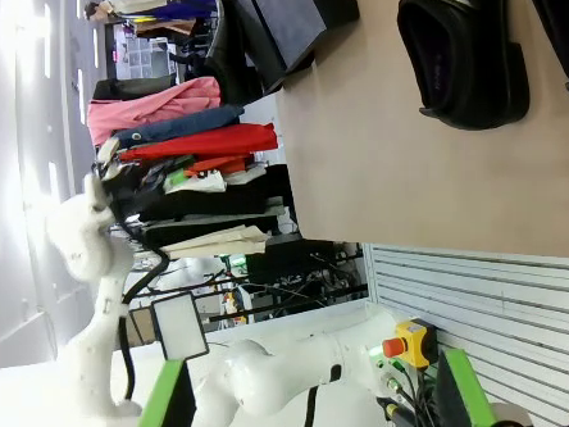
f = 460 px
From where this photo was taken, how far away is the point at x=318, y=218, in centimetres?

103.8 cm

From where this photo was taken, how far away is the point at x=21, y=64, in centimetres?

433.2 cm

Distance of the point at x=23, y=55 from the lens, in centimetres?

440.3 cm

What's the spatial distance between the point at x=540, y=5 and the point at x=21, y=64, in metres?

5.291 m

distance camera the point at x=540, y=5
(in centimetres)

26.7 cm

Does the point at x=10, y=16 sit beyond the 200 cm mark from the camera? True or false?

true

